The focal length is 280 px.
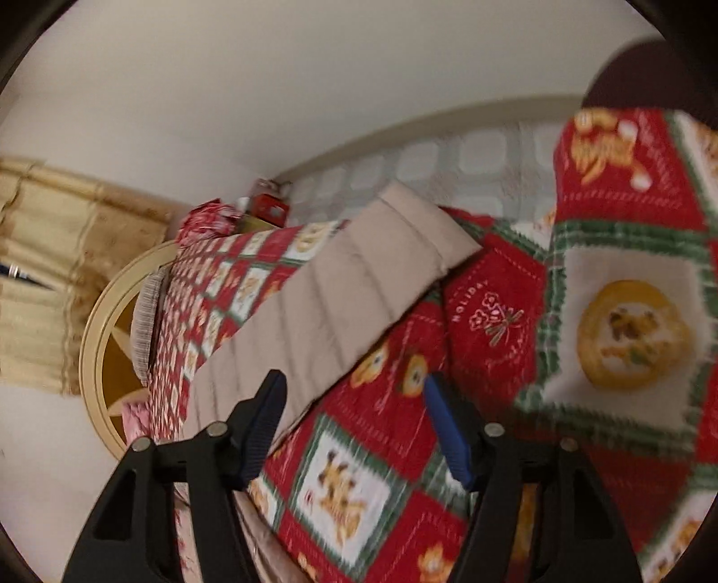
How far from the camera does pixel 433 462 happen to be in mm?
123

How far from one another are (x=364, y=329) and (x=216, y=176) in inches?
74.89

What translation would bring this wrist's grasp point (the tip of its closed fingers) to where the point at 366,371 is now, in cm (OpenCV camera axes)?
(0.8, 0.8, 4.7)

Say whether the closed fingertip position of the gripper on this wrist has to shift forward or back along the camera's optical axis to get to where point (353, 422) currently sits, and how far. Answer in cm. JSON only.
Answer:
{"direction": "forward", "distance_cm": 3.8}

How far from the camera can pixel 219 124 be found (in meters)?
1.154

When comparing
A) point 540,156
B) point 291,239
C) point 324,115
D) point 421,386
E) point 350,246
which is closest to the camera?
point 421,386

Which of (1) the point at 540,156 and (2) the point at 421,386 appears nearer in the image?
(2) the point at 421,386

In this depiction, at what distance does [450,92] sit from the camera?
2.369ft

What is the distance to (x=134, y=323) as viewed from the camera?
112.9cm

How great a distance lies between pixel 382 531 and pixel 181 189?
196.1 cm

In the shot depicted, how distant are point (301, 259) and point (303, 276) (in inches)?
2.37

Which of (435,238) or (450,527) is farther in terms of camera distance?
(435,238)

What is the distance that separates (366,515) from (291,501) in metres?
0.088

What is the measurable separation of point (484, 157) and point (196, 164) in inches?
67.55

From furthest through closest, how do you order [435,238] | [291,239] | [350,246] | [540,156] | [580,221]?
1. [540,156]
2. [291,239]
3. [350,246]
4. [435,238]
5. [580,221]

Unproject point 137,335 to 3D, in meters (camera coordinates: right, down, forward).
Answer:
(-1.136, 0.164, 1.113)

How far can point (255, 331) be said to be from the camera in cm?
28.1

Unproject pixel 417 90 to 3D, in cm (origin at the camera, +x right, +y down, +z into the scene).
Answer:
(23.8, -79.4, 76.7)

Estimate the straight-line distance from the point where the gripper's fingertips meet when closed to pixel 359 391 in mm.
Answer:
50

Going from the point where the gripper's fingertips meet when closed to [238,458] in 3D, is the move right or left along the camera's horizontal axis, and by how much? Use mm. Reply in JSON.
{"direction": "left", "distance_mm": 34}

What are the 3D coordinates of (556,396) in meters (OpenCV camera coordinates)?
(0.084, 0.038, 0.086)

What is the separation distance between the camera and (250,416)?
0.079 meters

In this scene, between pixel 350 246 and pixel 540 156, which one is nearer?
pixel 350 246

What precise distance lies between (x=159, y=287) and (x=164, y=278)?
2.03 inches

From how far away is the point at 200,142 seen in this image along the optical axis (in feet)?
4.419

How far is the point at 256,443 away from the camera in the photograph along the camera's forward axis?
0.244 feet

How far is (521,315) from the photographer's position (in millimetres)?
124
